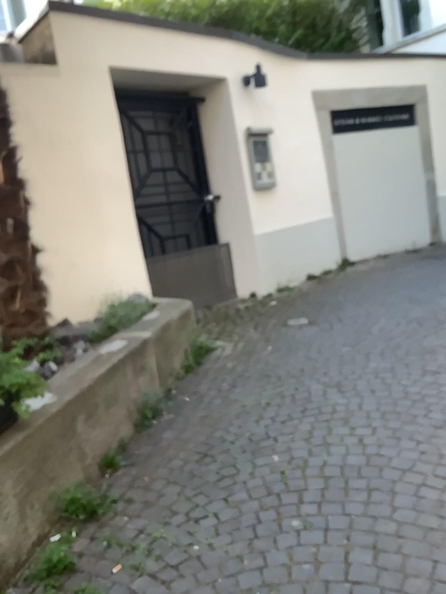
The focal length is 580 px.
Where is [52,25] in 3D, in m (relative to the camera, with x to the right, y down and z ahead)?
(-1.23, -1.96, 4.17)

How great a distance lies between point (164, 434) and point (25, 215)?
4.68ft

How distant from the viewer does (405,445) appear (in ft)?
8.14

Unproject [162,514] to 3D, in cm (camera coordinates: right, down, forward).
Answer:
(-23, 83, 222)

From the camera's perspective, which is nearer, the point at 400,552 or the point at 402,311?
the point at 400,552

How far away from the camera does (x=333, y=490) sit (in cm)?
221

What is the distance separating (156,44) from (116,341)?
281 centimetres

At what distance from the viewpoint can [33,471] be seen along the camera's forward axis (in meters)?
2.15

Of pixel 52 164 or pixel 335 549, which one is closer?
pixel 335 549

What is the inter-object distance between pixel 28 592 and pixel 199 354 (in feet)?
7.18

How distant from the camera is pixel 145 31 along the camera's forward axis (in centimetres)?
470

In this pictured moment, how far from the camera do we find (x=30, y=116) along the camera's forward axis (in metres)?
4.00

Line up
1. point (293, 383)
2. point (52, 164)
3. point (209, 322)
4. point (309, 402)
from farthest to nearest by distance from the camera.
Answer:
point (209, 322)
point (52, 164)
point (293, 383)
point (309, 402)

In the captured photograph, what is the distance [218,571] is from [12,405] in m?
0.94

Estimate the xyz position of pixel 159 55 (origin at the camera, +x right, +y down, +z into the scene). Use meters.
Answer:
(-0.53, -2.01, 4.78)

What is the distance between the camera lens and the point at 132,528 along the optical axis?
2166 millimetres

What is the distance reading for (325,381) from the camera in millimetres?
3353

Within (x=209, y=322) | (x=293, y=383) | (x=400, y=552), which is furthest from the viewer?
(x=209, y=322)

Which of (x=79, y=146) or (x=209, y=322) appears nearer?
(x=79, y=146)

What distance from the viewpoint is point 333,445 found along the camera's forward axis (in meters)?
2.57

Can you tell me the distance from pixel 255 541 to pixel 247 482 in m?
0.39

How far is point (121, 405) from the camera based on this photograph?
295cm

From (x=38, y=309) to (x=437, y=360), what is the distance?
2.34 meters
